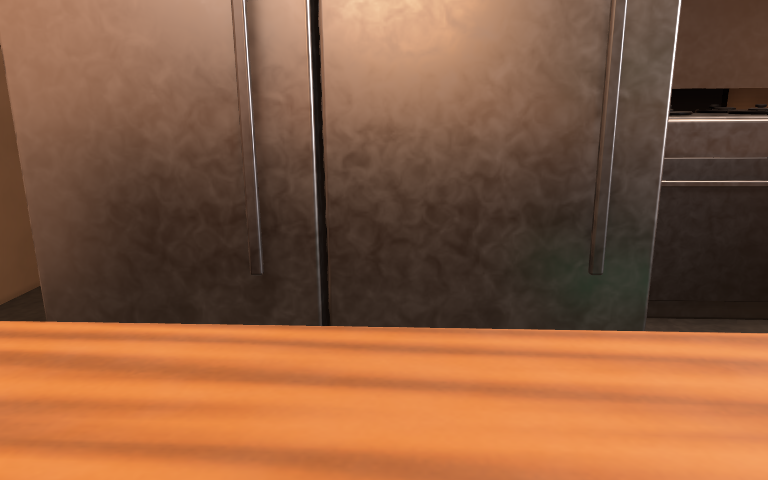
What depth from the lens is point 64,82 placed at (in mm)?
1585

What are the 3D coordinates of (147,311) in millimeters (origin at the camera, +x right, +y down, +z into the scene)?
(-745, 225, 1742)

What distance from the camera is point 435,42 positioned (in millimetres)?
1496

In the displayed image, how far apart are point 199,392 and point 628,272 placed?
157.5cm

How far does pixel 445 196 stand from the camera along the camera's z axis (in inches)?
62.79

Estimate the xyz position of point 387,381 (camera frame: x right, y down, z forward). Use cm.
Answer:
(0.2, 6.8, 26.6)

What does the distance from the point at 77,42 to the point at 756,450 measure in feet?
5.890

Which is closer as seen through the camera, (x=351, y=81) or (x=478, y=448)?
(x=478, y=448)

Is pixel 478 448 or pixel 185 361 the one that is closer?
pixel 478 448

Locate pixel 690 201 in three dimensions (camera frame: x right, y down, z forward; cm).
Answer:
(139.9, -17.6, 252.3)

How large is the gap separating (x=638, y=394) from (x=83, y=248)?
1.788 metres

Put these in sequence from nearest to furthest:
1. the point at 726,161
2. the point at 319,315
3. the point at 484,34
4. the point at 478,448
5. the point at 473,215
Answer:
the point at 478,448, the point at 484,34, the point at 473,215, the point at 319,315, the point at 726,161

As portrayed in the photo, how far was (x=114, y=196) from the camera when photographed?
1658mm

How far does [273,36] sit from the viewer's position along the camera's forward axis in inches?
59.79

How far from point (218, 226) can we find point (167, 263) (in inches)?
8.12

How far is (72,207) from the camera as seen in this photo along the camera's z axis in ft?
5.494

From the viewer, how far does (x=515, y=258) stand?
1.626 meters

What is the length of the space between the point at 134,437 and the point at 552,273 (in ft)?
5.014

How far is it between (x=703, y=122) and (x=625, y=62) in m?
1.241

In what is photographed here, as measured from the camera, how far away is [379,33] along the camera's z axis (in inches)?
59.04

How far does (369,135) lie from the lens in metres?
1.567

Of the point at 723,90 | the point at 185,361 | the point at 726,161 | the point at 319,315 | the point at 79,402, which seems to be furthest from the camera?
the point at 723,90
